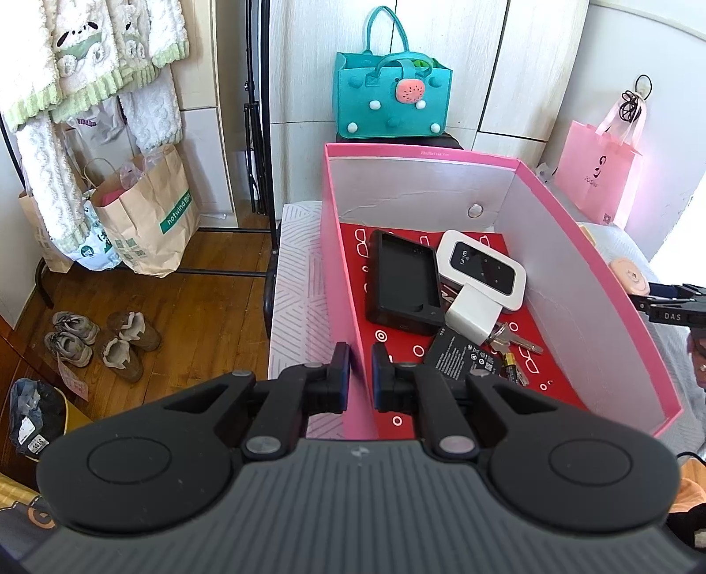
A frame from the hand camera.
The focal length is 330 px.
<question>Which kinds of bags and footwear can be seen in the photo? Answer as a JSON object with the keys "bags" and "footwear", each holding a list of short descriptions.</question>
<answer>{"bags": ["teal handbag", "pink bag", "brown paper bag"], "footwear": ["grey shoes", "brown shoes"]}</answer>
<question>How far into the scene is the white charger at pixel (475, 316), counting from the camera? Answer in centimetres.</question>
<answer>26.3 centimetres.</answer>
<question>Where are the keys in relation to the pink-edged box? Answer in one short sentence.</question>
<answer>The keys are inside the pink-edged box.</answer>
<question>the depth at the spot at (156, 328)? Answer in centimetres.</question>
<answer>95.4 centimetres.</answer>
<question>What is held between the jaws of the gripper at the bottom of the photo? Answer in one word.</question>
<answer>Nothing</answer>
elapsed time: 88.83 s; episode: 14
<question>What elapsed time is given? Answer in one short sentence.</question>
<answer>The elapsed time is 88.83 s.</answer>
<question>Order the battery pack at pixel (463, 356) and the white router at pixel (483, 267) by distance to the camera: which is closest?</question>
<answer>The battery pack.</answer>
